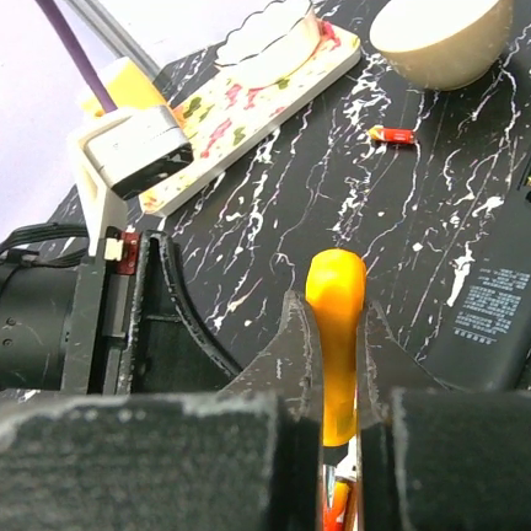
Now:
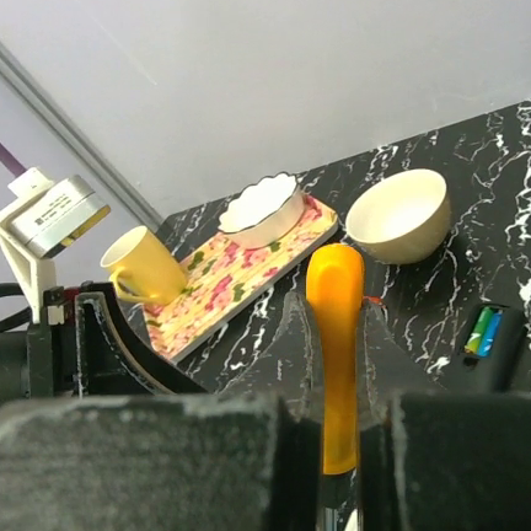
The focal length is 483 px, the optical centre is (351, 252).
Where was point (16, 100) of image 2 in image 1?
out of view
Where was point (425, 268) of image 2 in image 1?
[473, 94]
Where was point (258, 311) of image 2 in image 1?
[261, 156]
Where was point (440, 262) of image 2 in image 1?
[493, 85]
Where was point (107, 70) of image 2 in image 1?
out of view
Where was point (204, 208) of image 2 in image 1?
[205, 53]
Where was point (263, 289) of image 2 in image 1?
[267, 131]
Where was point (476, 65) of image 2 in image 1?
out of view
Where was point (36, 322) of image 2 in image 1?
moved
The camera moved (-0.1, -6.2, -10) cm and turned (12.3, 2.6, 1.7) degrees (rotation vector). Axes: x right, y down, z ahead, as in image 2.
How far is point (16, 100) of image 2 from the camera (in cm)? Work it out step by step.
Match in image 1: out of view, so can't triangulate
Estimated depth ≈ 80.7 cm
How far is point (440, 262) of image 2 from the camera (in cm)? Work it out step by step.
Match in image 1: (493, 85)
Lens distortion: small
With the camera's turn undone = (493, 85) rotated by (-12.3, -2.6, -1.7) degrees = (460, 192)
Disparity in y = 192 − 262 = -70 px
Pixels from centre = 192 − 252 = -60 px
Depth = (focal length × move down − pixels from centre × move ahead) / disparity = (483 × (-6.2) − (-60) × (-10)) / (-70) = (-2994.6 − 600) / (-70) = -3594.6 / (-70) = 51.4 cm
